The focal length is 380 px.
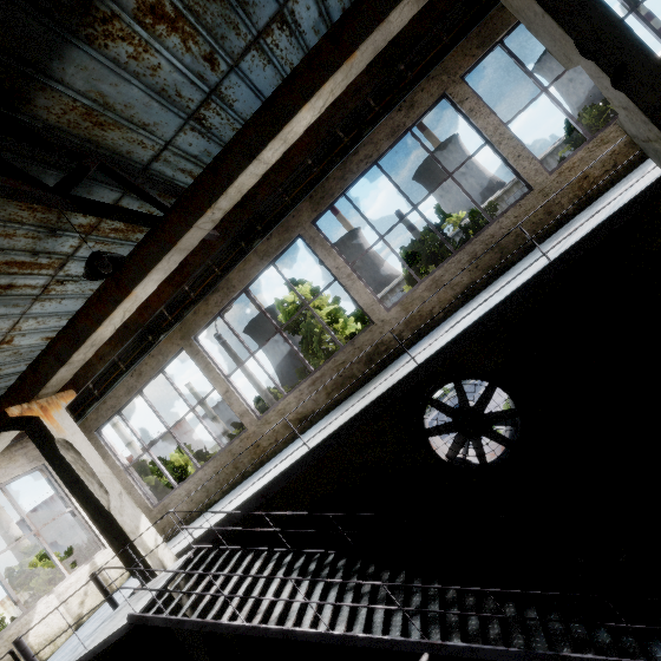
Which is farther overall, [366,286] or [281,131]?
[366,286]

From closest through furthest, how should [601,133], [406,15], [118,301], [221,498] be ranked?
[406,15]
[118,301]
[601,133]
[221,498]

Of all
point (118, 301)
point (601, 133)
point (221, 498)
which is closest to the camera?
point (118, 301)

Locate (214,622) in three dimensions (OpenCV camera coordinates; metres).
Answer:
(-1.38, 3.49, 4.65)

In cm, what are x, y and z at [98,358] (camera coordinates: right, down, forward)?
(-611, 72, 1021)

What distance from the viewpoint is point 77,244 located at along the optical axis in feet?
23.1

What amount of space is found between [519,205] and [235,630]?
8146 mm

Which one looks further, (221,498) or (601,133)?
(221,498)

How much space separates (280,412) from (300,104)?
6.46 m

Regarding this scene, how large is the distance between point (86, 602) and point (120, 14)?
429 inches

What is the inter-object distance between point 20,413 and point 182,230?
14.2 feet

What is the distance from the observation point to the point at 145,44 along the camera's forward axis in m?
4.85

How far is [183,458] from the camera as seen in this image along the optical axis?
1803 inches

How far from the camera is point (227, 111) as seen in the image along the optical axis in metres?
6.71

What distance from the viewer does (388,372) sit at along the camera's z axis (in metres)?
7.36

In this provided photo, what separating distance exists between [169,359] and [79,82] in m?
6.35

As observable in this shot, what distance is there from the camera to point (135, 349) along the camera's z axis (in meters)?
9.78

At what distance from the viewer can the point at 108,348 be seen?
1010 cm

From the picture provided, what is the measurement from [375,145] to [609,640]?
8240 millimetres

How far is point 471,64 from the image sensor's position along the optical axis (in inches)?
282

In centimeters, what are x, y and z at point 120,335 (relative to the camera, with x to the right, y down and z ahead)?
(-539, 13, 995)

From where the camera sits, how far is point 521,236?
7307 mm

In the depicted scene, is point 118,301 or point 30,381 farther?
point 30,381
